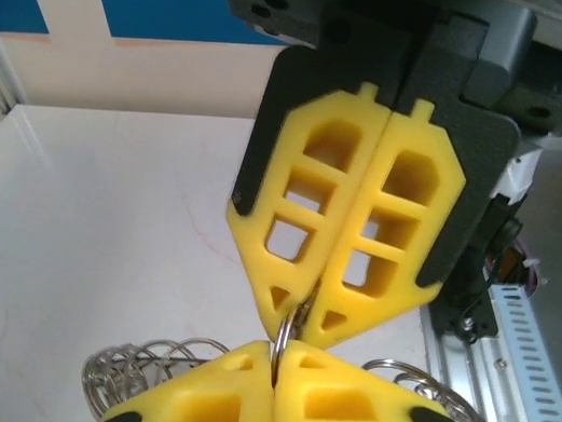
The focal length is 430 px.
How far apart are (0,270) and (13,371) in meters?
0.15

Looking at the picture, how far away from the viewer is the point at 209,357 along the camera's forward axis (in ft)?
1.50

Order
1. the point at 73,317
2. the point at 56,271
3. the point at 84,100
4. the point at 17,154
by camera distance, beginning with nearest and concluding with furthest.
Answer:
the point at 73,317 → the point at 56,271 → the point at 17,154 → the point at 84,100

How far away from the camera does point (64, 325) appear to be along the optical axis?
0.48 metres

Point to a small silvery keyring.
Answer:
(287, 330)

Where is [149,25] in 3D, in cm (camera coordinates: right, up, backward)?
(-21.5, 30.3, -67.8)

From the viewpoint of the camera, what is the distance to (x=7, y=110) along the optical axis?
798mm

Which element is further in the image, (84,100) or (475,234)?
(84,100)

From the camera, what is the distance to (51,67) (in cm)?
75.3

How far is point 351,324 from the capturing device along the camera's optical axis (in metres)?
0.10

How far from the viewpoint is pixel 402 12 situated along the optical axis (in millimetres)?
87

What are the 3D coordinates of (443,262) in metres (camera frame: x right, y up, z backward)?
(0.036, -0.011, -0.094)

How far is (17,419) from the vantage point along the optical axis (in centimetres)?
41.1

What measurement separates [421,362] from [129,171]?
491 mm

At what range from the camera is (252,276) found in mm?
101

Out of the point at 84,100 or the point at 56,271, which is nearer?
the point at 56,271

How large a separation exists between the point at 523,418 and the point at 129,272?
1.510ft
